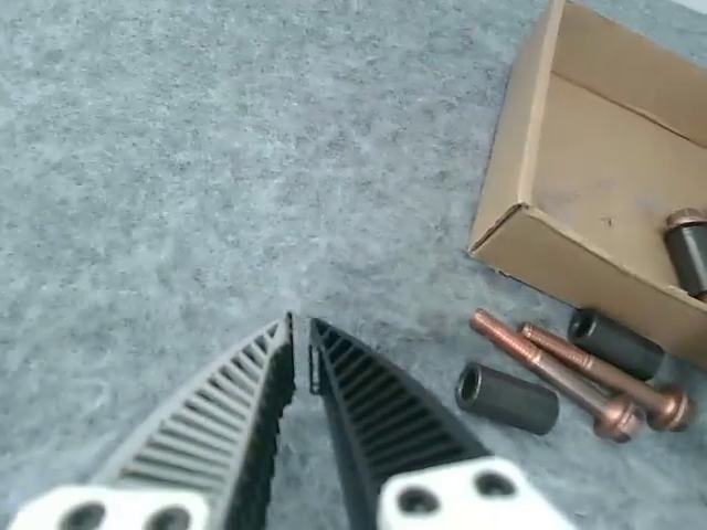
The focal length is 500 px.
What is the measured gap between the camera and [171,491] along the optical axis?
0.236 ft

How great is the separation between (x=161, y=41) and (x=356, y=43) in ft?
0.308

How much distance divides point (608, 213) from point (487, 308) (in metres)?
0.107

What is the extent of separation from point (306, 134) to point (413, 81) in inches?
2.75

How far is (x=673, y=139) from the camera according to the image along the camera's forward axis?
0.994ft

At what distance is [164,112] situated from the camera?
0.704 ft

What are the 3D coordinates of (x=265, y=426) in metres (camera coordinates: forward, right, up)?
(0.098, -0.017, -0.031)

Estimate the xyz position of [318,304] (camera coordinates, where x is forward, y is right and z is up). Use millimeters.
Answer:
(191, -12, -14)

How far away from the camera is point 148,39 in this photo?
230 millimetres

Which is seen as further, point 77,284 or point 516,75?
point 516,75

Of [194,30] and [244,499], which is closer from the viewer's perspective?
[244,499]

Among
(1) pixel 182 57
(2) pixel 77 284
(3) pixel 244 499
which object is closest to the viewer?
(3) pixel 244 499

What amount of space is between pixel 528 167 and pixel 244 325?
0.412 feet

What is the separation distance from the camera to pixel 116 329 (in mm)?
172

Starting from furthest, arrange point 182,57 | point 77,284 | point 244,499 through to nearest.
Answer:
point 182,57 → point 77,284 → point 244,499

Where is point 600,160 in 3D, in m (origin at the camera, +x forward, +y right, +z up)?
(0.281, 0.140, 0.060)

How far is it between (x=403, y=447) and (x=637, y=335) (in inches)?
6.53

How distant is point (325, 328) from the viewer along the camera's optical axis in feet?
0.416

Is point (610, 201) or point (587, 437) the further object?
point (610, 201)

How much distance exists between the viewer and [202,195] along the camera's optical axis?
0.658ft

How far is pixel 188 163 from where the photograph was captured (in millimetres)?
206

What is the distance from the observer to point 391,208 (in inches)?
8.58

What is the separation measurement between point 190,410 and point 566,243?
153mm
